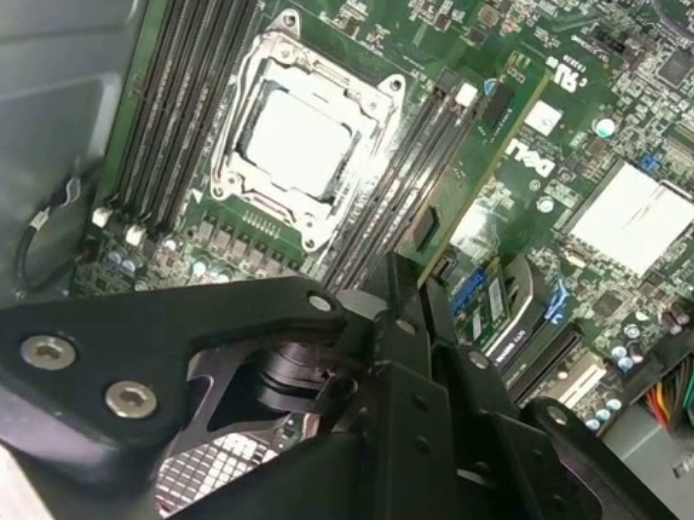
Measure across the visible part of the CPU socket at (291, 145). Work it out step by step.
Physical span ≈ 8.3 cm
Opposite edges: (255, 206), (340, 66)
Span in the image = √((340 − 255)² + (206 − 66)²) = 164 px
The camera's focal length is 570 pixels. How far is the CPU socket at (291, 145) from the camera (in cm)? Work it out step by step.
Depth = focal length × physical span / span in the image = 570 × 8.3 / 164 = 28.8 cm
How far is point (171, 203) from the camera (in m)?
0.305
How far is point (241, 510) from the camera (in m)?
0.068
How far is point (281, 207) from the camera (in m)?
0.296
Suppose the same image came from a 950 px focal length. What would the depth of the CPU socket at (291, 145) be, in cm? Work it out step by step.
Depth = focal length × physical span / span in the image = 950 × 8.3 / 164 = 48.1 cm
